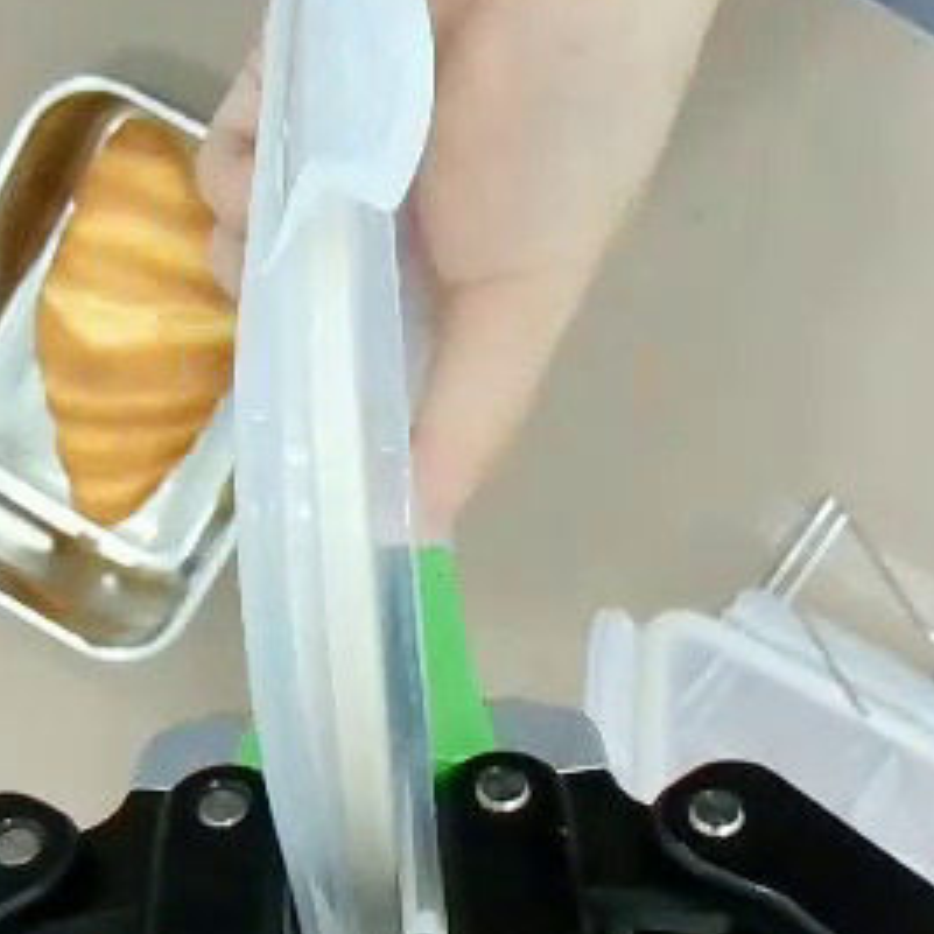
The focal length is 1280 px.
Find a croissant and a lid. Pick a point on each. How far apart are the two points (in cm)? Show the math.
Croissant: pixel (134, 309), depth ≈ 41.2 cm
Lid: pixel (306, 655), depth ≈ 10.8 cm
Difference in the image plane ≈ 9.2 cm
Depth difference = 41.2 − 10.8 = 30.4 cm
Total distance = √(difference in the image plane² + depth difference²) = √(9.2² + 30.4²) = 31.8 cm
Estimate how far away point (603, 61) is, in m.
0.208
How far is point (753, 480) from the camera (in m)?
0.458
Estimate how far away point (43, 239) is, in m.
0.454
